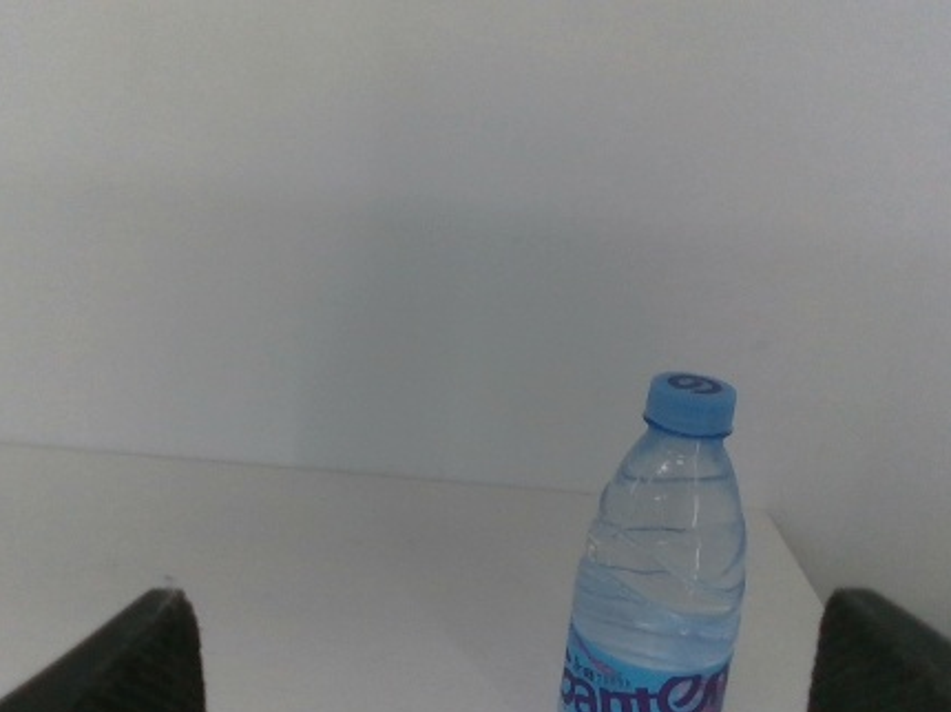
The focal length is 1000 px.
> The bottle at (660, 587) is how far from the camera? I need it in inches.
About 14.9 in.
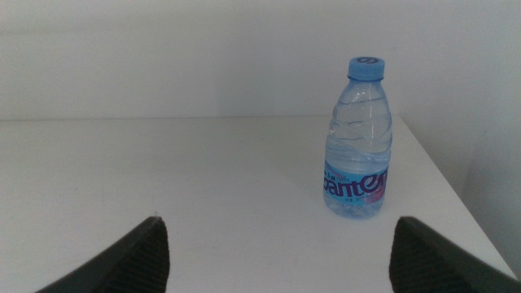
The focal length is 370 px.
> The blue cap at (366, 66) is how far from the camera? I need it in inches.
About 13.2 in.
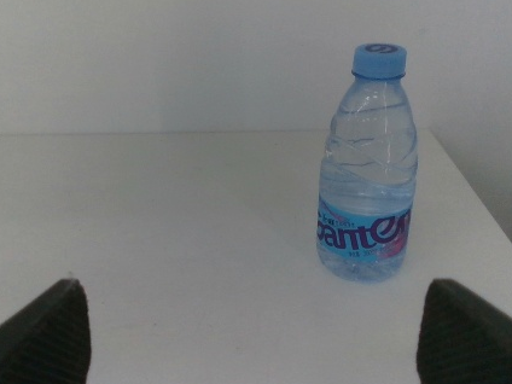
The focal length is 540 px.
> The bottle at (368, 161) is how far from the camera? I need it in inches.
About 14.3 in.
